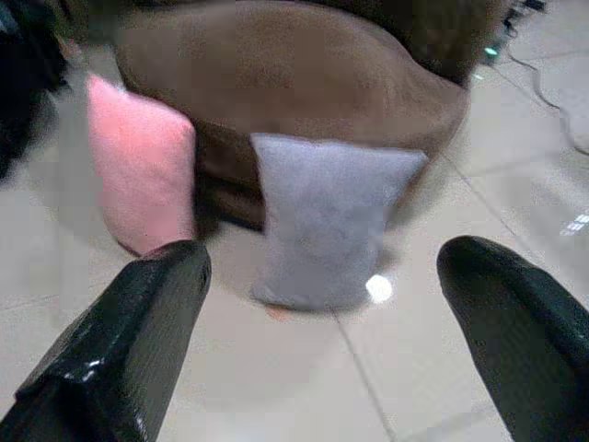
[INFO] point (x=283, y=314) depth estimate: 84.0 centimetres
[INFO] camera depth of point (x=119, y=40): 83.8 centimetres
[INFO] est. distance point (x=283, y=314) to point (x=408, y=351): 27.6 centimetres
